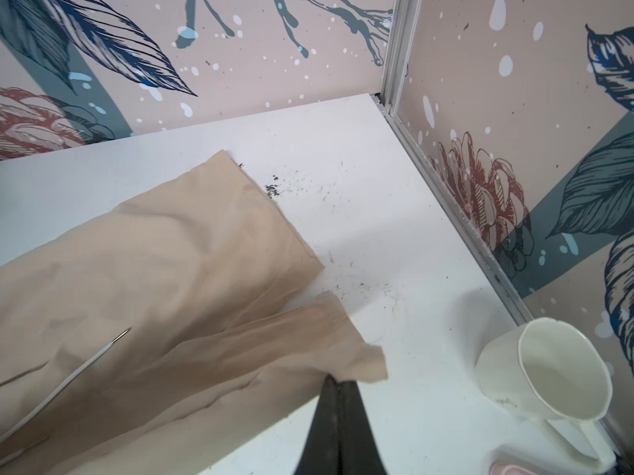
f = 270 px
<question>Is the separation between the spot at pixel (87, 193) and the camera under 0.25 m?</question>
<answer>no</answer>
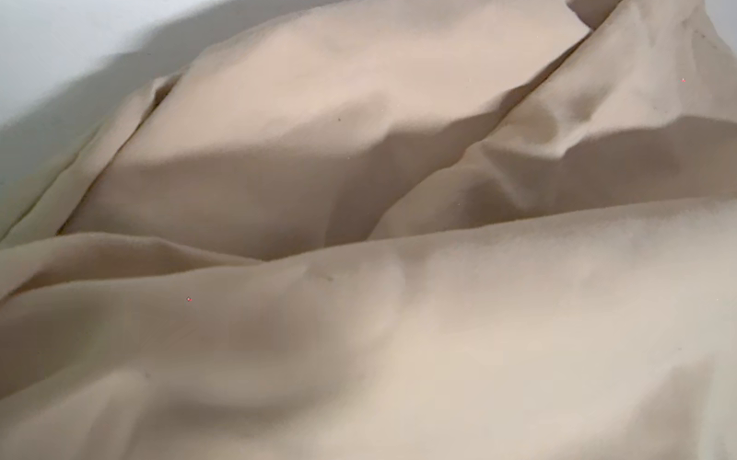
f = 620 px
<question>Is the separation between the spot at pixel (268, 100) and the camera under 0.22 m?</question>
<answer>yes</answer>
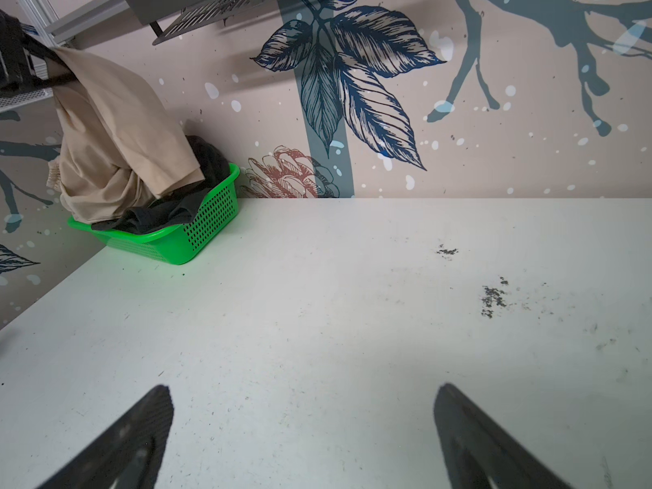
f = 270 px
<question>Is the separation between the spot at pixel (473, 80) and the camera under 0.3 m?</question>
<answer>no</answer>
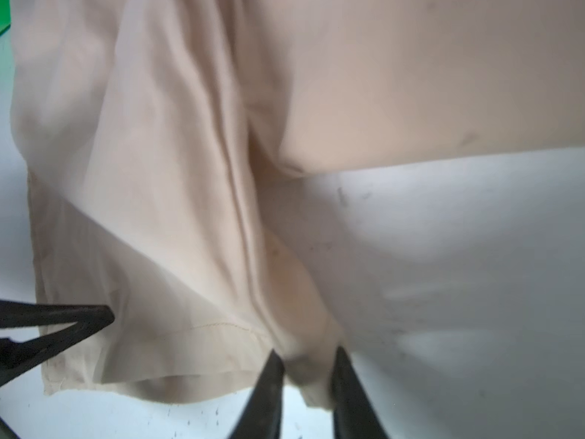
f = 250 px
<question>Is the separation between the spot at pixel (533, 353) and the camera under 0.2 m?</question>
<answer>yes</answer>
